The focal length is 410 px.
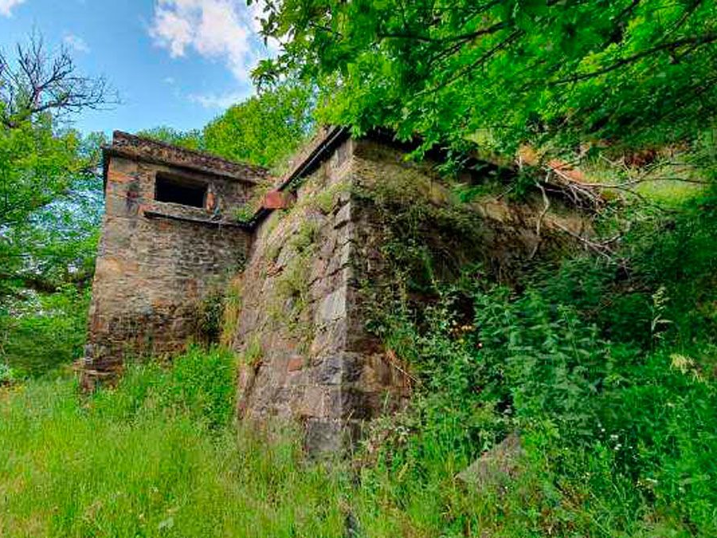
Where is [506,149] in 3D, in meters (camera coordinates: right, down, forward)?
(1.28, -1.05, 3.76)

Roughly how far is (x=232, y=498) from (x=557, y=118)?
4003 mm

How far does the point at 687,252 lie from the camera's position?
3594 mm

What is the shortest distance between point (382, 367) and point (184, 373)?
3727mm

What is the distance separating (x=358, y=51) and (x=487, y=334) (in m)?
2.37

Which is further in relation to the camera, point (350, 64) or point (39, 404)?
point (39, 404)

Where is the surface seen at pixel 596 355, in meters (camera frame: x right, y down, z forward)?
(1.47, 0.54, 2.73)

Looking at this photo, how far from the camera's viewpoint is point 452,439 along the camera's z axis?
9.04 feet

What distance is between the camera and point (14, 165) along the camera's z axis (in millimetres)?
8104

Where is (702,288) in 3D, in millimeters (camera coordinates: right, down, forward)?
(2569, 151, 3382)

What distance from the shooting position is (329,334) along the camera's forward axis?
3677 millimetres

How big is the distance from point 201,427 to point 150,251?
167 inches

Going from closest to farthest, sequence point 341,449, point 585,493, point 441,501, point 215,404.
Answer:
point 585,493 → point 441,501 → point 341,449 → point 215,404

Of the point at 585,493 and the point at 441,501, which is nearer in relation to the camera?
the point at 585,493

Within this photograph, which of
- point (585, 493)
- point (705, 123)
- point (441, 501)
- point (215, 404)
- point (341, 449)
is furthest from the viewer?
point (215, 404)

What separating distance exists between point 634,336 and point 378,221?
227 centimetres

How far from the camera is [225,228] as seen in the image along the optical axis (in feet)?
26.2

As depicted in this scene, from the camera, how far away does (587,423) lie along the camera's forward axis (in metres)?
2.36

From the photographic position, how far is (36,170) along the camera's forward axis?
8.54 meters

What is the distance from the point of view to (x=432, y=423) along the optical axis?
292 centimetres

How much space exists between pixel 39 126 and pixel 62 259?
22.8ft

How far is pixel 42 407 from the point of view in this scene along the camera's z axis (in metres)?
5.25

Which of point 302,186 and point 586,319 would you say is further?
point 302,186
